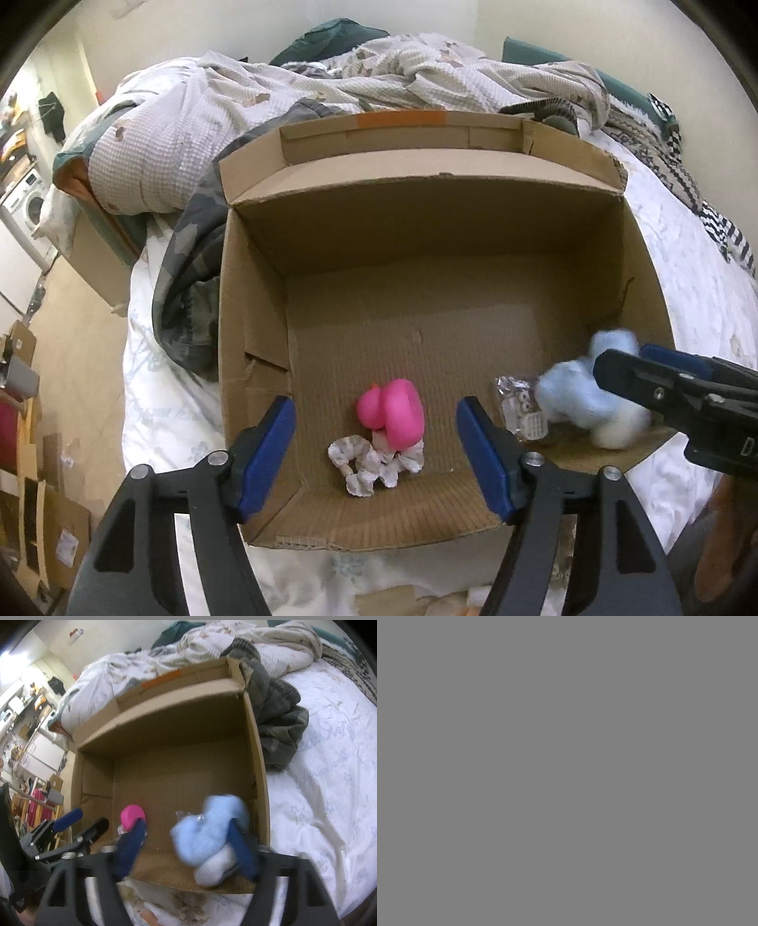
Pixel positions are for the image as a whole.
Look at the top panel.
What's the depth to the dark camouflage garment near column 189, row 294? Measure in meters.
Around 0.226 meters.
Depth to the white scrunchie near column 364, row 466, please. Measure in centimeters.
Around 17.6 centimeters.
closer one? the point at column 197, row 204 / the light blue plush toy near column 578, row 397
The light blue plush toy near column 578, row 397.
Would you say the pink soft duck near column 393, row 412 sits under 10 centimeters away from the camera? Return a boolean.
False
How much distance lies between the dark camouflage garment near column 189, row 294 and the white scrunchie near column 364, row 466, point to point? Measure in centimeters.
Around 20.9 centimeters.
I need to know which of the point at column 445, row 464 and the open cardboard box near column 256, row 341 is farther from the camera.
The point at column 445, row 464.
